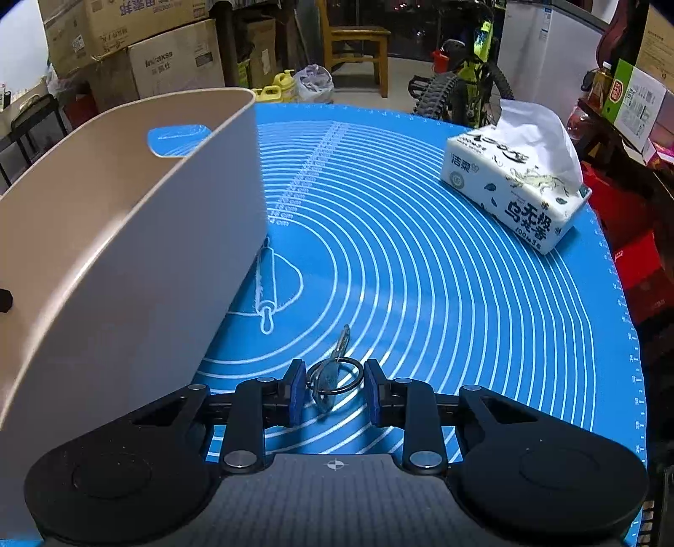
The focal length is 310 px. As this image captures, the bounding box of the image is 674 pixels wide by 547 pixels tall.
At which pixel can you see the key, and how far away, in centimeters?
(329, 381), 17.3 centimeters

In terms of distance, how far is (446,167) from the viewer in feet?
0.91

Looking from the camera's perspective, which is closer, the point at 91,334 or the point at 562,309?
the point at 91,334

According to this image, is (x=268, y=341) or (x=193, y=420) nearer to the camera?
(x=193, y=420)

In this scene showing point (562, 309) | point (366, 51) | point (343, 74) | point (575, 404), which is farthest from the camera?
point (343, 74)

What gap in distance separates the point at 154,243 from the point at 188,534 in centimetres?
10.7

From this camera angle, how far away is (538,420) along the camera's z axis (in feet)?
0.20

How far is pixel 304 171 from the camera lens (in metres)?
0.31

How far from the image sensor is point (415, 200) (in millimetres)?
277

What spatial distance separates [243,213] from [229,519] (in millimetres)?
174

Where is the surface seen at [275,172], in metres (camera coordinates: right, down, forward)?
(-0.063, -0.131, 0.311)

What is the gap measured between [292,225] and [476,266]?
0.15 meters

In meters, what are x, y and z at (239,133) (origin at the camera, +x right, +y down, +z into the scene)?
(-0.051, -0.088, 0.148)

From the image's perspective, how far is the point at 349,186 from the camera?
29.1cm

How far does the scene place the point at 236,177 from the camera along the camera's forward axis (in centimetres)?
16.2

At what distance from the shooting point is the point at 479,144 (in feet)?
0.80

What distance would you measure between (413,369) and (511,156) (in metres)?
0.21

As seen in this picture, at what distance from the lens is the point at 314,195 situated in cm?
28.4
